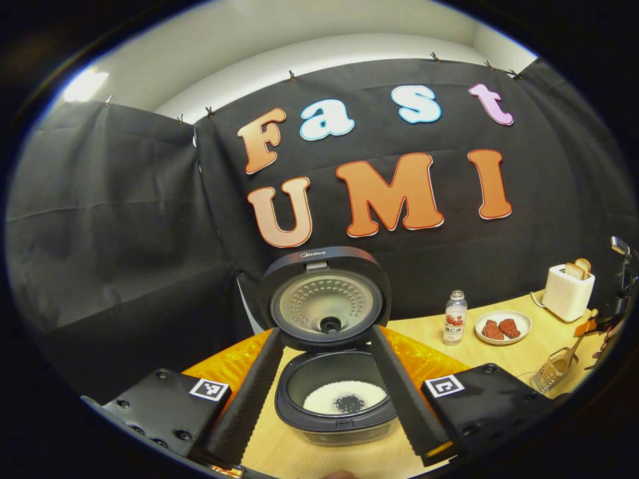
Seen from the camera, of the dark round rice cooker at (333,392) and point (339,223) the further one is point (339,223).
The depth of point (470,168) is 22.1 in.
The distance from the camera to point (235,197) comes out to 39.0 in.
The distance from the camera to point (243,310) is 41.2 in.
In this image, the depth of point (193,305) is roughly 29.8 in.
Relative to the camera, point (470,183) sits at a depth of 22.5 in.
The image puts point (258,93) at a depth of 32.7 in.
